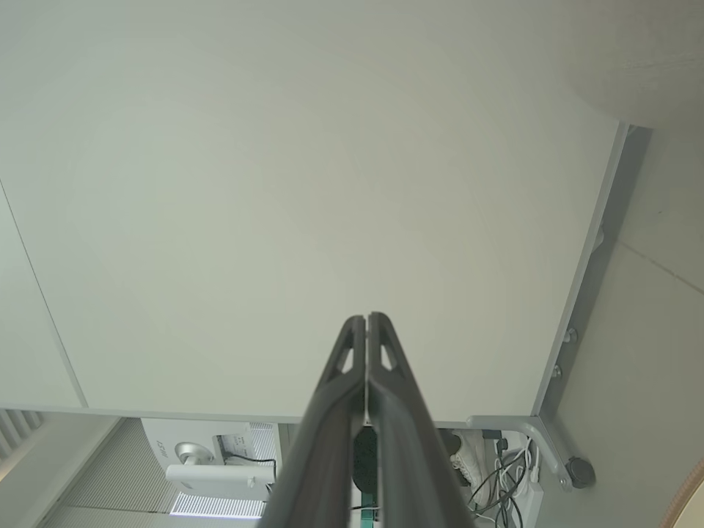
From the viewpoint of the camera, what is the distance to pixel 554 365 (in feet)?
2.590

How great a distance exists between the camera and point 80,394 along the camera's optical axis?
33.23 inches

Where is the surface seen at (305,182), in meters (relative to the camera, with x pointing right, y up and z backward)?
(-0.084, 0.144, -0.648)

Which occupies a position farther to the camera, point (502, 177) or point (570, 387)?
point (570, 387)

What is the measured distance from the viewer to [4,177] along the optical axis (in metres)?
0.635

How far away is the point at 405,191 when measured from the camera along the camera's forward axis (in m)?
0.652

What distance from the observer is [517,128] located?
60.9 cm

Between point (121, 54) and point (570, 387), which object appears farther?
point (570, 387)

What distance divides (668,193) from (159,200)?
2.826 ft

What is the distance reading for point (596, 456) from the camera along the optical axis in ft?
2.283

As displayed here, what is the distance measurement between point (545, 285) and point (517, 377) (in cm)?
23.2

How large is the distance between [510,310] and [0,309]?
3.495 ft

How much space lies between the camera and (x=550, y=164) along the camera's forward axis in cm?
63.0

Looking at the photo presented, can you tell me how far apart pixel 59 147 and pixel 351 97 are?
50.9 centimetres

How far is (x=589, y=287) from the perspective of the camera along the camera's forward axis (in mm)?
749

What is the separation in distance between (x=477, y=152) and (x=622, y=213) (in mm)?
306

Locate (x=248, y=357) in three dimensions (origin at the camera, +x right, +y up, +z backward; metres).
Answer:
(-0.226, -0.205, -0.795)

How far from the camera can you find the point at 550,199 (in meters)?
0.655

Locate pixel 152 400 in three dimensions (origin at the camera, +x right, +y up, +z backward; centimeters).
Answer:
(-46.6, -31.9, -84.7)

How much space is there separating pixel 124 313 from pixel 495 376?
0.814 metres

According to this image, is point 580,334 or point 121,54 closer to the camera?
point 121,54
